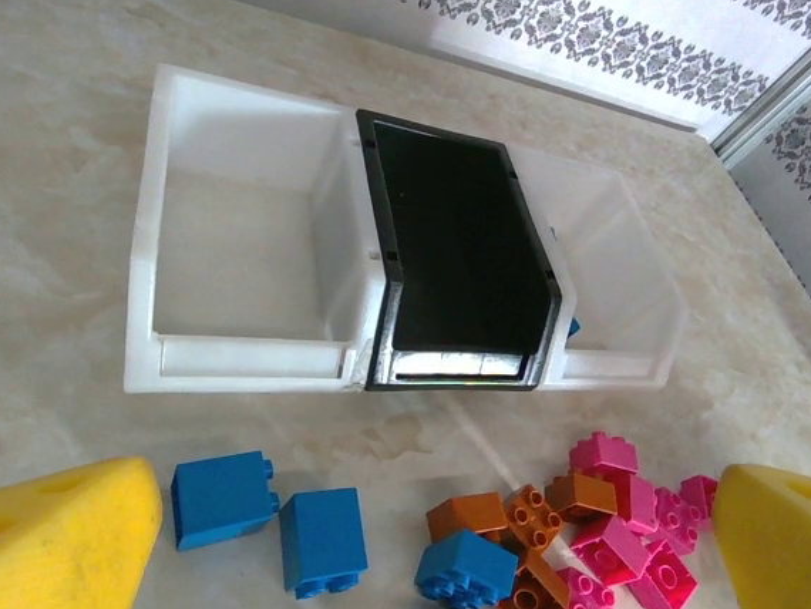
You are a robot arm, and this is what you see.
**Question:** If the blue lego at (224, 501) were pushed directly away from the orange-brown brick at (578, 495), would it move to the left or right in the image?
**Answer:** Left.

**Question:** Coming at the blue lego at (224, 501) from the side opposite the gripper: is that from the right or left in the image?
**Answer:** Left.

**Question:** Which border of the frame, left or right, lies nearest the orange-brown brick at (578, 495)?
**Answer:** Right.

